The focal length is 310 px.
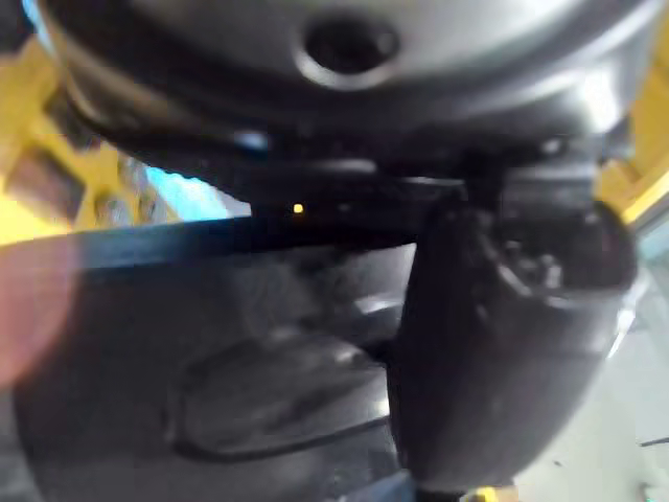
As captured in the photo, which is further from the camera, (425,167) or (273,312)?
(273,312)

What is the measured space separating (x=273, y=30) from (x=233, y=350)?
65 millimetres

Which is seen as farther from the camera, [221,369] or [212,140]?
[221,369]

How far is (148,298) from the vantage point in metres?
0.067

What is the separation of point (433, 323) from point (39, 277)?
3.05 inches

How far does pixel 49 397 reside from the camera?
0.065 meters

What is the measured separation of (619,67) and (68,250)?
102 millimetres

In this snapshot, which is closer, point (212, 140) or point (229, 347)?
point (212, 140)

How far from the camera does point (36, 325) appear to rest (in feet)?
0.202

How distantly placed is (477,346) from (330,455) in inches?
2.55

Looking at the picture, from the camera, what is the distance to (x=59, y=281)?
0.200ft

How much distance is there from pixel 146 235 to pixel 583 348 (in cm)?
8.8

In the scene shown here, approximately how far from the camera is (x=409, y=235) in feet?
0.256

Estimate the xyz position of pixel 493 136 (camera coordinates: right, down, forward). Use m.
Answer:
(0.022, -0.020, 0.049)

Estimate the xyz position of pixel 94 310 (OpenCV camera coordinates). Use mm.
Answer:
(-52, 8, 64)

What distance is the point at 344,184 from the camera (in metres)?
0.059

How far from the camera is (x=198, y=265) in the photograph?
0.068 metres

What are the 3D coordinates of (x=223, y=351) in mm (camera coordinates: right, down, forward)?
(-30, 20, 76)

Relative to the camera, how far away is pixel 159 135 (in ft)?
0.173

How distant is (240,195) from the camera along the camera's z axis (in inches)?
2.58
